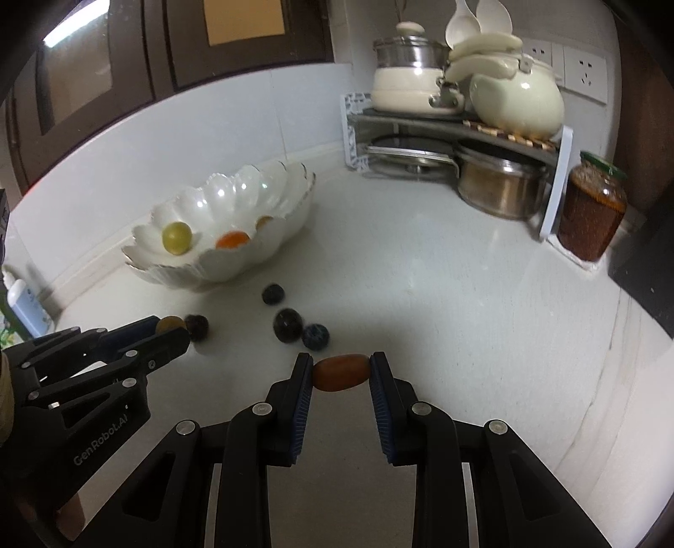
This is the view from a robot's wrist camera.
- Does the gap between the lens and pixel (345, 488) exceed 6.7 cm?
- yes
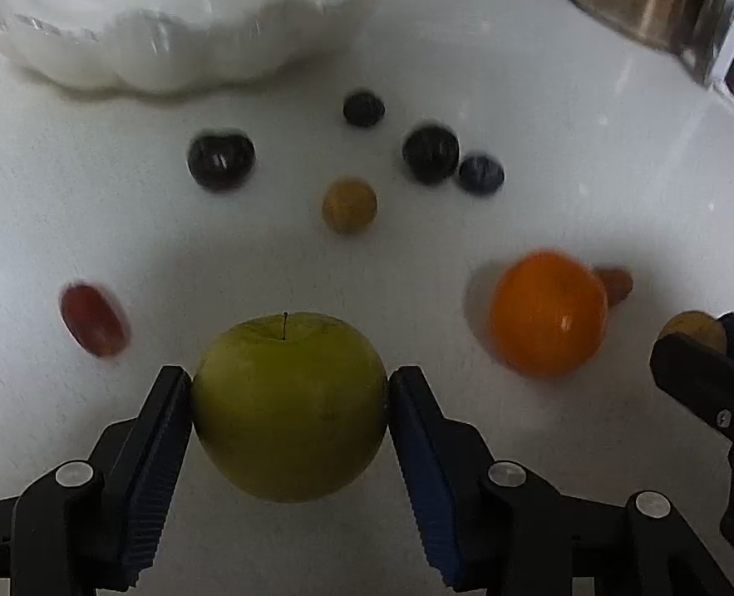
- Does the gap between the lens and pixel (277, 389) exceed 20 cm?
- no
